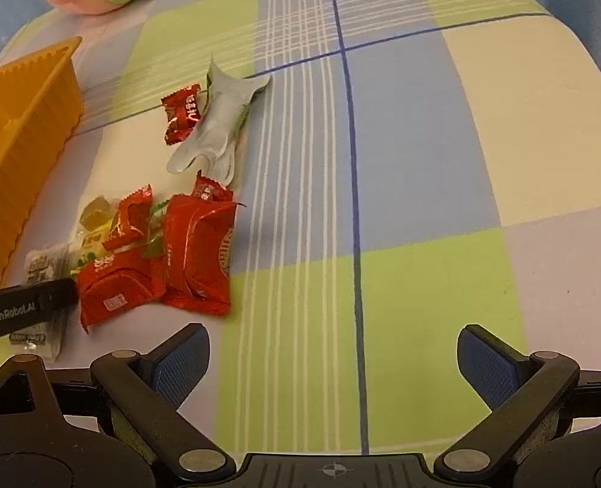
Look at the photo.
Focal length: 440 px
> Which is the far one, point (408, 258) or point (111, 331)?
point (111, 331)
> need distance point (454, 73) to point (363, 17)
Roughly is fine.
108 mm
> Work out how far point (577, 214) is from point (501, 354). Roughly is fine.
141 mm
